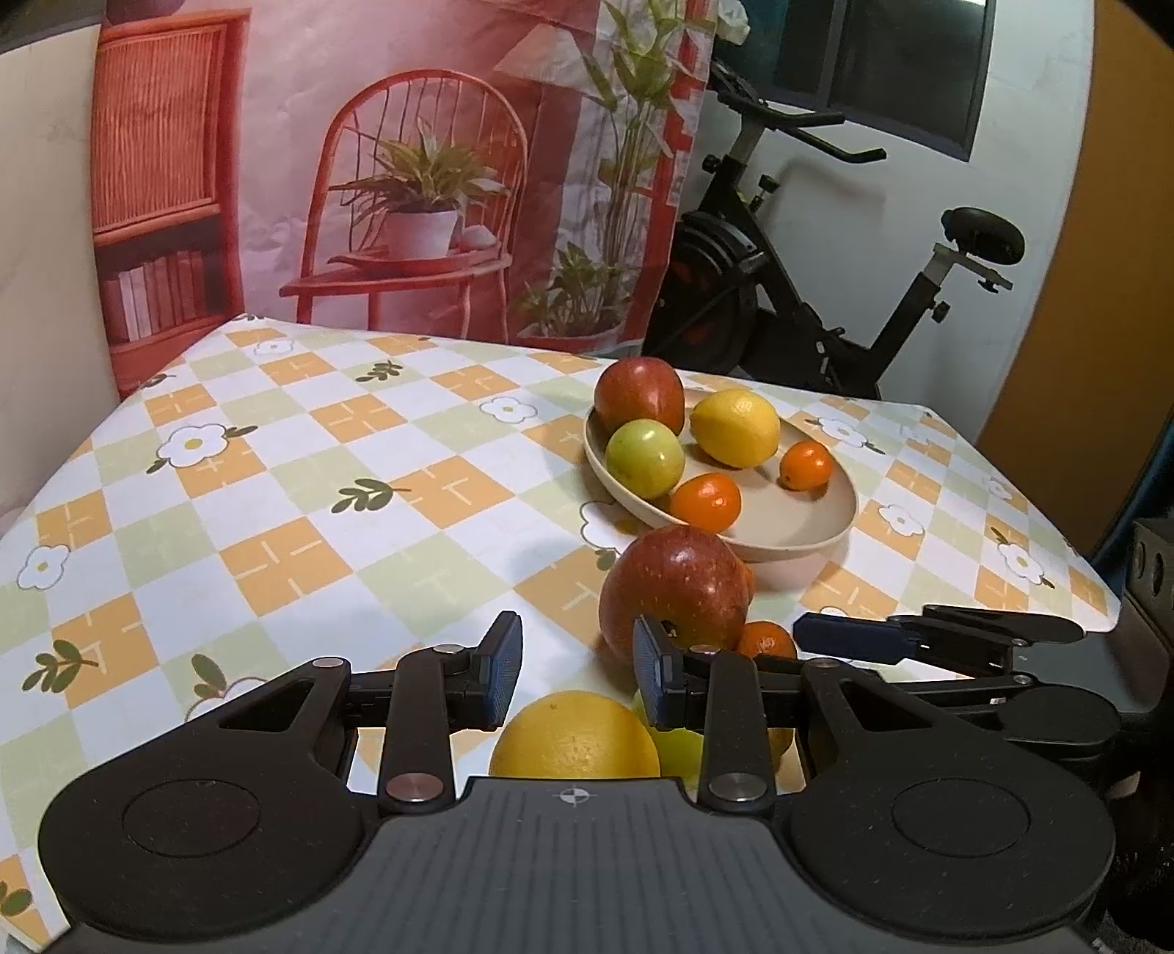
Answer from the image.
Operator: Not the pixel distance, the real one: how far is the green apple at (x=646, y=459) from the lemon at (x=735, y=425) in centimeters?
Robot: 8.8
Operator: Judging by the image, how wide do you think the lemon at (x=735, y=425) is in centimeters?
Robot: 6.1
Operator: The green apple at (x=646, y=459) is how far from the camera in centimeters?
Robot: 31.6
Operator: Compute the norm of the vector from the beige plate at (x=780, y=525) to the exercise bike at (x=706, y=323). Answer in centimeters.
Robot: 118.4
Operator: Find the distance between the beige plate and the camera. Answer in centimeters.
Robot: 35.0
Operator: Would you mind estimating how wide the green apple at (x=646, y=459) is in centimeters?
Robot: 4.8
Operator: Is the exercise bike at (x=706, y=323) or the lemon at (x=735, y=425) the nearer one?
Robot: lemon
